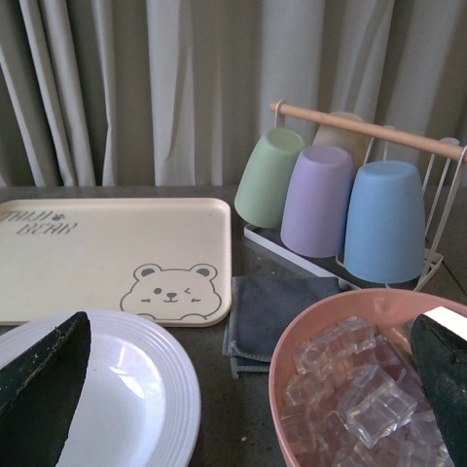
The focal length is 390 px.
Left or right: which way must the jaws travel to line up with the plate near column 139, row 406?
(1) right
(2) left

(2)

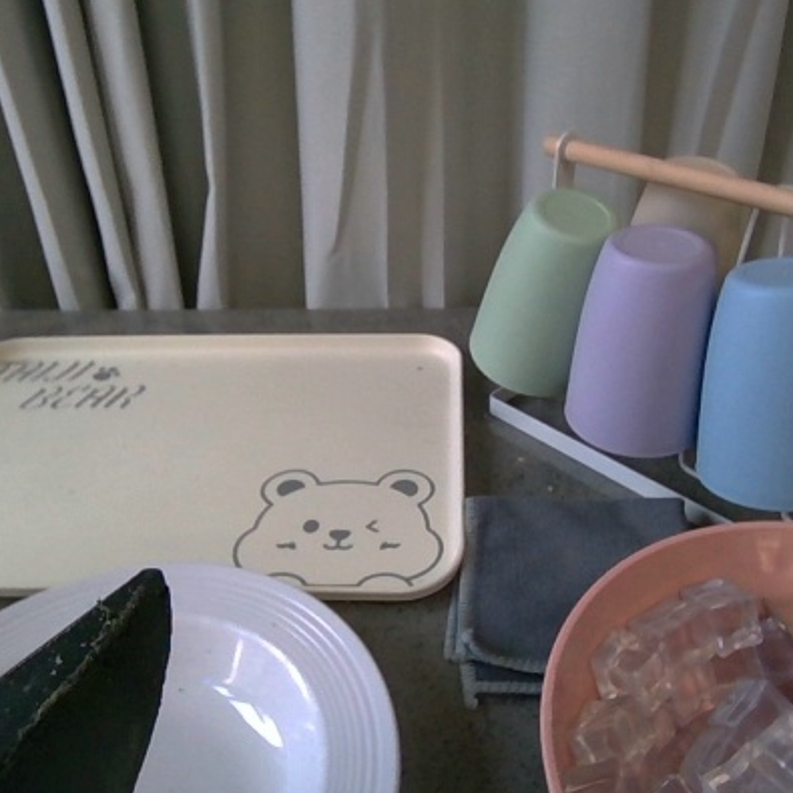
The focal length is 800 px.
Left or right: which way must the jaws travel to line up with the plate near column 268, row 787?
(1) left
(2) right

(1)

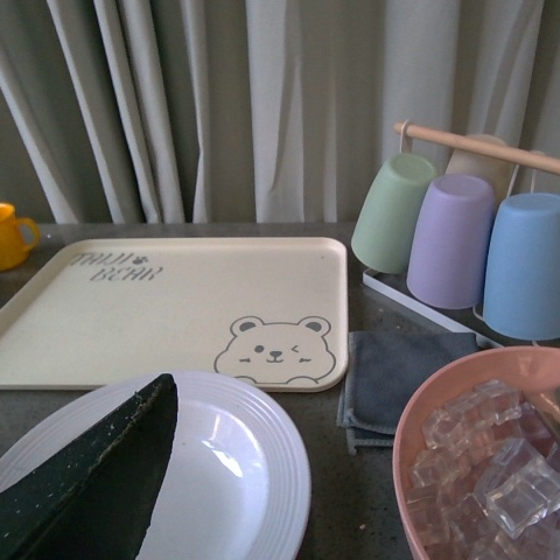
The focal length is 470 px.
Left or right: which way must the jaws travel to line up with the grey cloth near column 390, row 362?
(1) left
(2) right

(2)

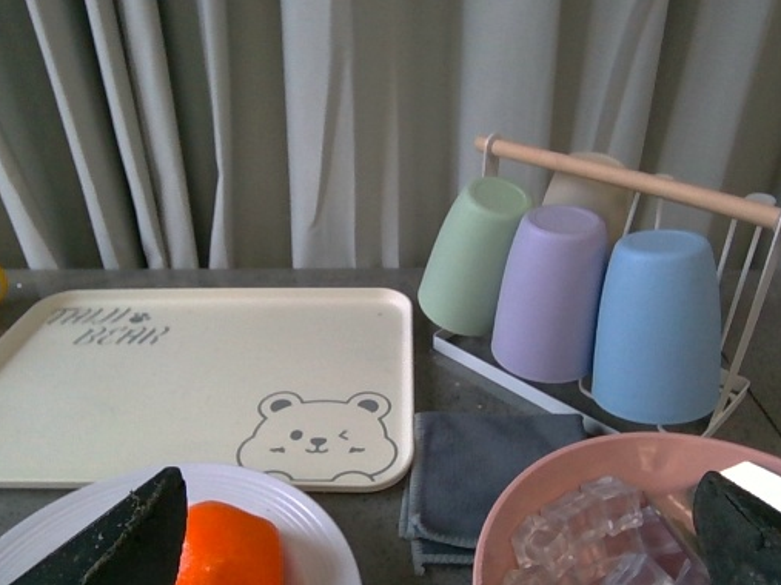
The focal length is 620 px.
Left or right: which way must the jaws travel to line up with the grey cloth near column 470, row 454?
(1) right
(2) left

(1)

